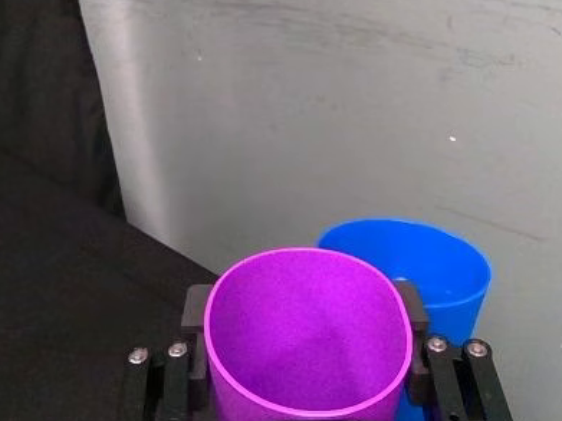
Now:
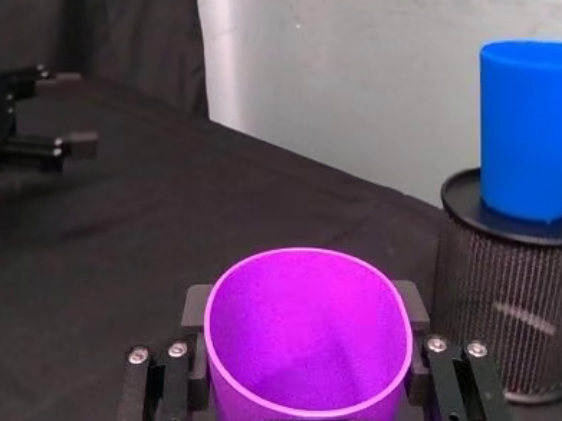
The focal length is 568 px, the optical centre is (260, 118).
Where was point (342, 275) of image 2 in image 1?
moved
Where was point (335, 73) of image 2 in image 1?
[242, 111]
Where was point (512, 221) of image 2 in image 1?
out of view
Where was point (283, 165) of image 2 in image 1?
[151, 272]
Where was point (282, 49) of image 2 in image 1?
[186, 82]
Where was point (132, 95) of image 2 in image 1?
[4, 160]
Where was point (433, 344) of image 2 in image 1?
on the gripper
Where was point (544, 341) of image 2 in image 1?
out of view
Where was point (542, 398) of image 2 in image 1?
out of view
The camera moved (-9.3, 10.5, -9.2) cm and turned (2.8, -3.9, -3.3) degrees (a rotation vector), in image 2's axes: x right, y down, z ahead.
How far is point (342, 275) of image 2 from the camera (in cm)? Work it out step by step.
Same point in image 1: it moved, so can't triangulate
Estimated depth: about 16.0 cm
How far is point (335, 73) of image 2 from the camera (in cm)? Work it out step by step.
Same point in image 1: (242, 111)
Lens distortion: small
Corrected for the turn = (242, 111) rotated by (-2.8, 3.9, 3.3) degrees = (280, 139)
Shift in y = 139 - 73 = 66 px
Pixels from centre = 139 - 118 = 21 px
Depth = (focal length * move down - pixels from centre * move ahead) / shift = (568 * 10.5 - 21 * (-9.2)) / 66 = (5964 - (-193.2)) / 66 = 6157.2 / 66 = 93.3 cm
